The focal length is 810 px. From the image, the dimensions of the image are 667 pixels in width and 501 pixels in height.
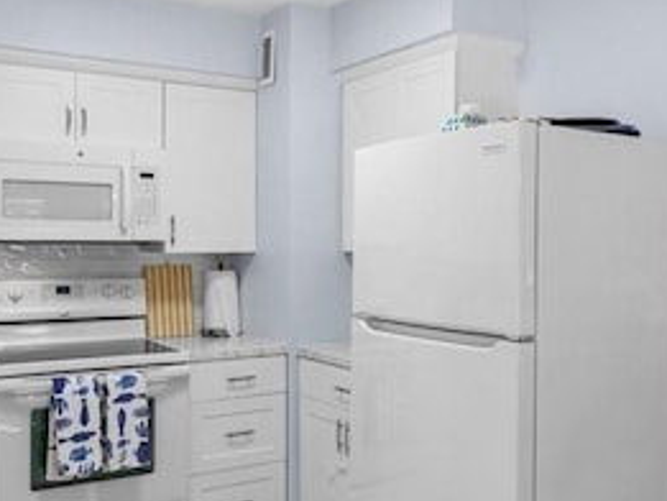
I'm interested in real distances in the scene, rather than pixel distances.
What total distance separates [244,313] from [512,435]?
2.10 metres

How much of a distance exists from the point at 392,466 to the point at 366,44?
5.90ft

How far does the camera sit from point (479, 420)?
2.17m

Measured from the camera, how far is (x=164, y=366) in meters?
3.24

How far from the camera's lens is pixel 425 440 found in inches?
92.6

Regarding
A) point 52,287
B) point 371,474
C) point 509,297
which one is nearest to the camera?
point 509,297

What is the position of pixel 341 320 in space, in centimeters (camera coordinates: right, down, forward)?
(3, 33, 376)

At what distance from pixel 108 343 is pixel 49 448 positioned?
2.61 feet

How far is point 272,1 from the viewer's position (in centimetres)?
358

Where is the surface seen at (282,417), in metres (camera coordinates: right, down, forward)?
(-0.23, 0.74, 3.59)

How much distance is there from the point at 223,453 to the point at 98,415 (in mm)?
651

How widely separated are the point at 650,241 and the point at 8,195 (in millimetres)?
2379

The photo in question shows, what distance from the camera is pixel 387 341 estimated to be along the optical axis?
2.51m

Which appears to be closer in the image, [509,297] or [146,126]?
[509,297]

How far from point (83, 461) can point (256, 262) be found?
4.26ft

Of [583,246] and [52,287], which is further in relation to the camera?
[52,287]

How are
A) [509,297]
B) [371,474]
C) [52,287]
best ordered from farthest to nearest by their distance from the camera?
1. [52,287]
2. [371,474]
3. [509,297]

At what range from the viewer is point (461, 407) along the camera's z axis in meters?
2.23

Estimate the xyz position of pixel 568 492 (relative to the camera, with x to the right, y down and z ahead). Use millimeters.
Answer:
(616, 635, 2151)

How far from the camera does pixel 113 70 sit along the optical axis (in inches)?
138

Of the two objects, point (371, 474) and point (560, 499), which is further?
point (371, 474)

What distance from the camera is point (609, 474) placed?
224cm

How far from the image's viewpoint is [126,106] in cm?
356
